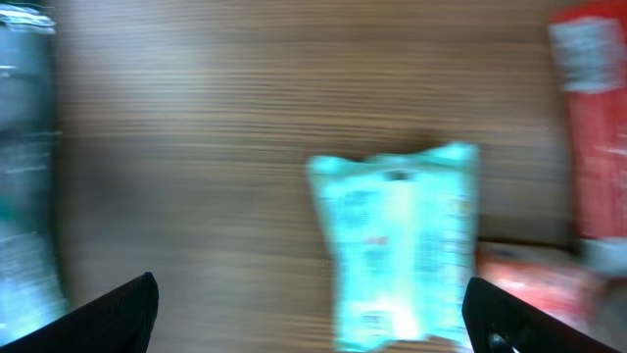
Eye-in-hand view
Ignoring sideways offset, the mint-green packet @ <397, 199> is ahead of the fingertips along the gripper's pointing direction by 6.7 centimeters.
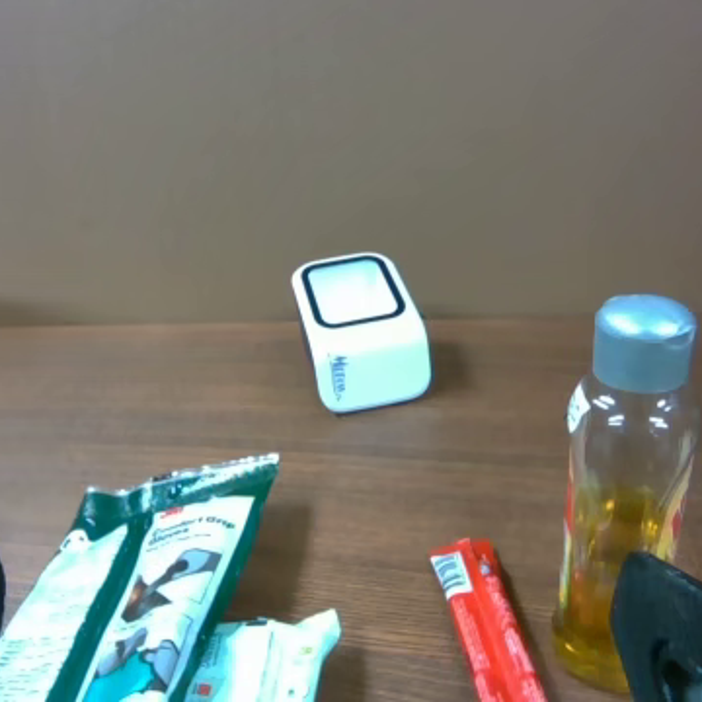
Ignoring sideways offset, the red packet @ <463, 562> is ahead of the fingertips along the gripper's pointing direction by 17.7 centimeters.
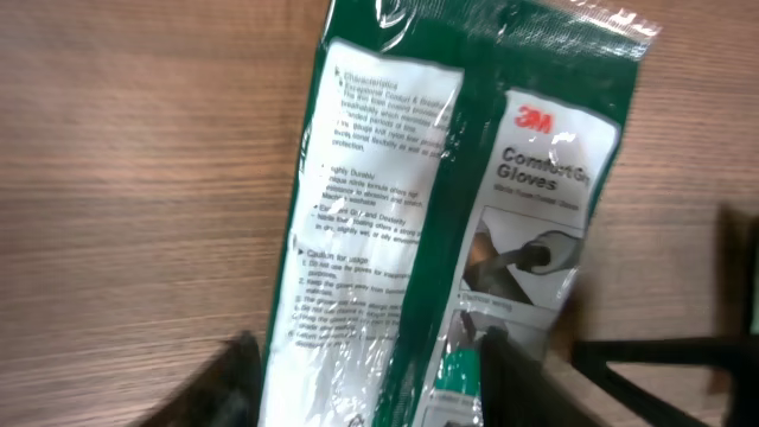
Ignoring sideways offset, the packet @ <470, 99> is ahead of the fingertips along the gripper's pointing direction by 8.8 centimeters.
